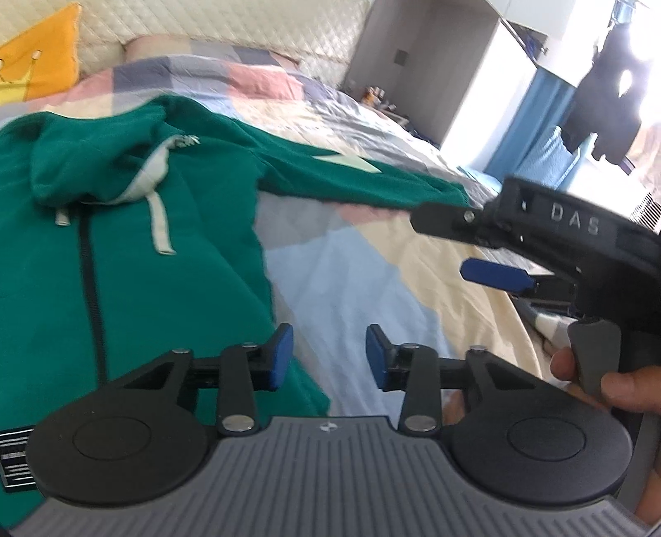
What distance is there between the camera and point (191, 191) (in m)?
0.343

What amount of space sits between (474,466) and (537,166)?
1599 millimetres

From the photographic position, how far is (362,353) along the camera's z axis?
28.4 cm

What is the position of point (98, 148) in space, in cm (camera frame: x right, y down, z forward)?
(-25.8, -12.3, 25.7)

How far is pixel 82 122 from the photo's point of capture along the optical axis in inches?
14.53

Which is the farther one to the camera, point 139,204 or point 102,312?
point 139,204

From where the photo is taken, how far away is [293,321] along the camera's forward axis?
289mm

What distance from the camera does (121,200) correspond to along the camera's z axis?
291 millimetres

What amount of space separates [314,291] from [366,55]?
58.89 inches

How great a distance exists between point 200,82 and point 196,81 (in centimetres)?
1.3

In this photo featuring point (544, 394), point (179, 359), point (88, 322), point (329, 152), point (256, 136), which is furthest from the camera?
point (329, 152)

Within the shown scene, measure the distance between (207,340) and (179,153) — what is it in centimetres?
31.3

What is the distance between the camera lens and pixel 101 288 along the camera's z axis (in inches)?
8.40

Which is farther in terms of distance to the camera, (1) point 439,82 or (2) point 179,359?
(1) point 439,82

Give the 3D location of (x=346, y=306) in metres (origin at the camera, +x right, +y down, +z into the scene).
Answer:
(0.016, 0.049, 0.325)

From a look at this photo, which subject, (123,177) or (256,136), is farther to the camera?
(256,136)

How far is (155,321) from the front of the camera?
207 millimetres

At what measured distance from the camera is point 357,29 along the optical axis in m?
1.184

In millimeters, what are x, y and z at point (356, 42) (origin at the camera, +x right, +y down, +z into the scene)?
(123, -1062, 1255)

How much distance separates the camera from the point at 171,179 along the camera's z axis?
34.3cm

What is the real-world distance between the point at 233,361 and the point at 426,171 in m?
0.802

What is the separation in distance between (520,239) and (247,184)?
1.080ft

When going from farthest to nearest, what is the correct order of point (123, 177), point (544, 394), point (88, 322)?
point (123, 177), point (88, 322), point (544, 394)
